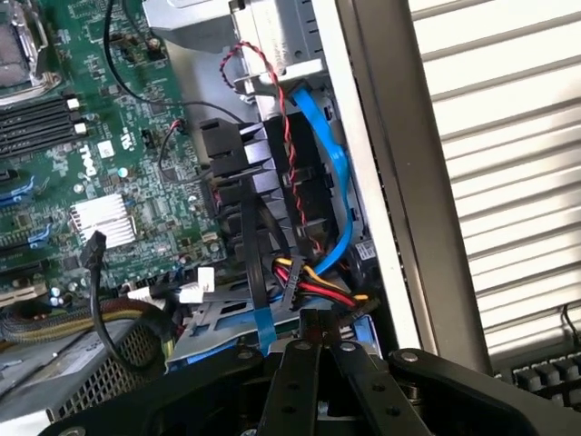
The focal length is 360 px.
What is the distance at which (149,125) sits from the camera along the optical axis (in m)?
0.314

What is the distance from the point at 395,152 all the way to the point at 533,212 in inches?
11.12

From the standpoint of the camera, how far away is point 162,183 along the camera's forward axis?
0.319 m

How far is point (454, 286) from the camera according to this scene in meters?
0.181

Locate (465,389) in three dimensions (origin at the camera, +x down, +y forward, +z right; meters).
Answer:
(0.042, 0.088, 0.044)

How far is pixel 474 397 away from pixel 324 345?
0.152 feet

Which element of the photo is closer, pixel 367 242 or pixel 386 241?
pixel 386 241

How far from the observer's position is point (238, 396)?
0.319 feet

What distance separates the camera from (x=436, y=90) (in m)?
0.348

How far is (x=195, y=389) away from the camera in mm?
87

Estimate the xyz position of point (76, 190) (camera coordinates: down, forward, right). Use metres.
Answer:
(-0.028, 0.314, -0.189)

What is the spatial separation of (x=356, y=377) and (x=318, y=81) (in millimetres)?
164

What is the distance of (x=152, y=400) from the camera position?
0.082m

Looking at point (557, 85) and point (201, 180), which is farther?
point (557, 85)

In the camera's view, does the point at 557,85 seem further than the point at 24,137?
Yes

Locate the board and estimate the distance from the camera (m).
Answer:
(118, 154), 0.315 m

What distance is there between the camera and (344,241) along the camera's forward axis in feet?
0.731

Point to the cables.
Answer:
[313, 276]

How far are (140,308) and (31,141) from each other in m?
0.184
